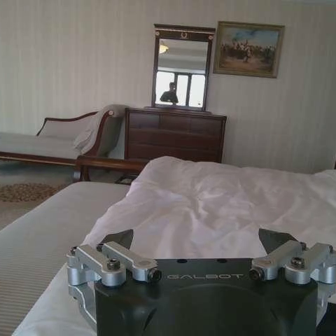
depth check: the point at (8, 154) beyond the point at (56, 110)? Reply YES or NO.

NO

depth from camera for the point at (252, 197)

3.6ft

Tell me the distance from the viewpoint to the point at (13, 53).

11.9ft

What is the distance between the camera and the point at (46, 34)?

11.6ft

